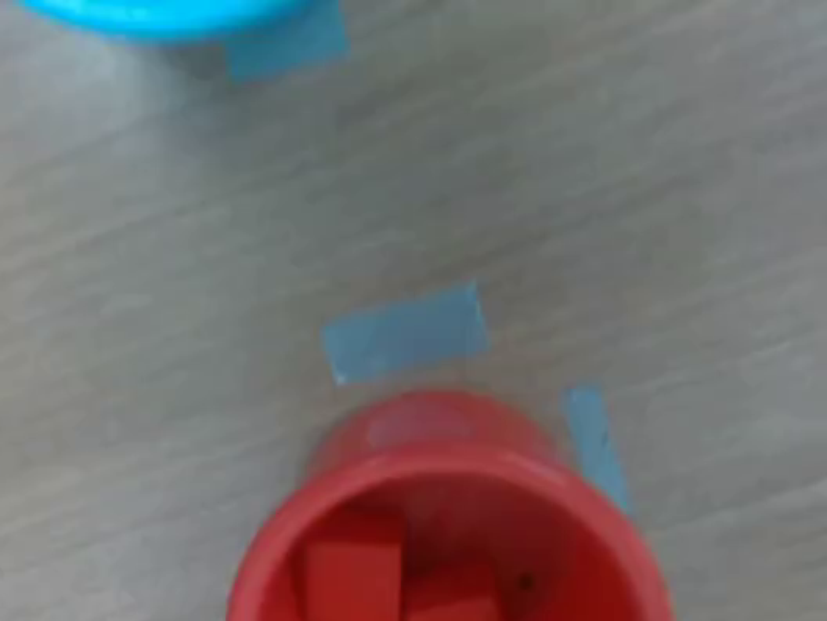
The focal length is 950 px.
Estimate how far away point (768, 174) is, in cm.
24.3
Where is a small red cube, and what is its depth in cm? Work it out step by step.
Location: (354, 552)
Edges: (305, 570), (402, 575)
Apparent size = √((402 − 305)² + (575 − 570)²) = 97 px
Physical size ≈ 2.5 cm
Depth = focal length × physical size / apparent size = 950 × 2.5 / 97 = 24.5 cm
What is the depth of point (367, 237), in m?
0.26
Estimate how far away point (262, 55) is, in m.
0.24
